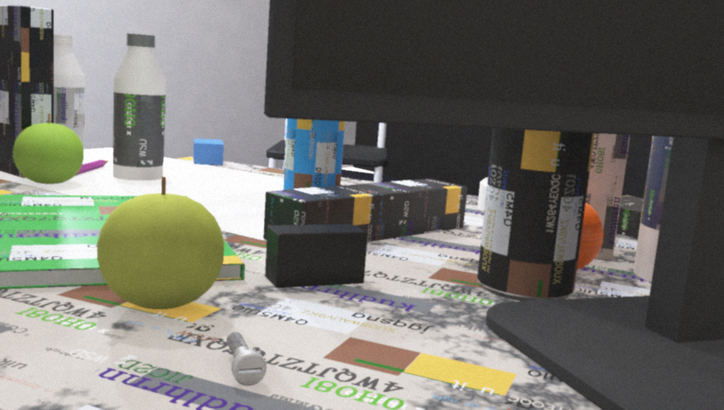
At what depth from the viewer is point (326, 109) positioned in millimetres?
303

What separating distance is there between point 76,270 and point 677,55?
354 millimetres

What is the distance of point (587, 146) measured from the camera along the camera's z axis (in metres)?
0.480

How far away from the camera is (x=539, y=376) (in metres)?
0.372

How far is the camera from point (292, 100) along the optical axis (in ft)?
0.975

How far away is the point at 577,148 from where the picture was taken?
47.4cm

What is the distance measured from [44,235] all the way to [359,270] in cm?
22.1

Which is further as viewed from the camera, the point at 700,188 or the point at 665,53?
the point at 700,188

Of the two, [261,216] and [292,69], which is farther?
[261,216]

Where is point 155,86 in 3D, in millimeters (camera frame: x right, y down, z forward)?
(-225, -129, 820)

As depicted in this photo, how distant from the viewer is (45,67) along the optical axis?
2.592ft

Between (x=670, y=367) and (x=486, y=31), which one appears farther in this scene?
(x=670, y=367)

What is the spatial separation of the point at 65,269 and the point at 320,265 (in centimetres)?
15.6

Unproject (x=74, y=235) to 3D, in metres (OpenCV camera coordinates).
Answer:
(-0.202, 0.021, 0.528)

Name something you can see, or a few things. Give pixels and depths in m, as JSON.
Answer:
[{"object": "box", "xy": [372, 207], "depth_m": 0.618}, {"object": "block", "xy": [315, 254], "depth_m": 0.487}, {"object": "can", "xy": [534, 213], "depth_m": 0.479}]

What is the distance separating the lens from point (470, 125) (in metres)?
0.327

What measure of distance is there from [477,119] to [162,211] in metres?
0.180

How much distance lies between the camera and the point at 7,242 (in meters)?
0.497
